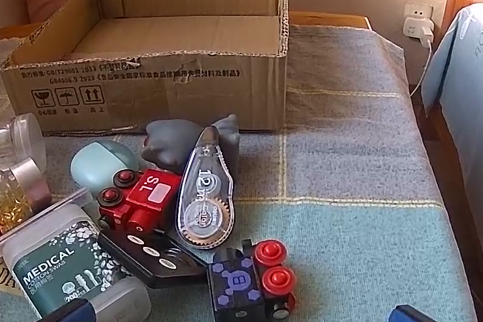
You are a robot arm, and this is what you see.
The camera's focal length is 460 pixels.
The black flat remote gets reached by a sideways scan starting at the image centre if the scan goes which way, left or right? left
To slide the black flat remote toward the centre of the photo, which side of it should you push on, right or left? left
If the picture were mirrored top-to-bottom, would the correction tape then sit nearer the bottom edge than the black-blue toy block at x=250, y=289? yes
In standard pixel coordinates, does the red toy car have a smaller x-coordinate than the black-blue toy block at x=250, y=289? yes
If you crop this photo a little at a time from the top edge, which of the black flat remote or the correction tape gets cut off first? the correction tape
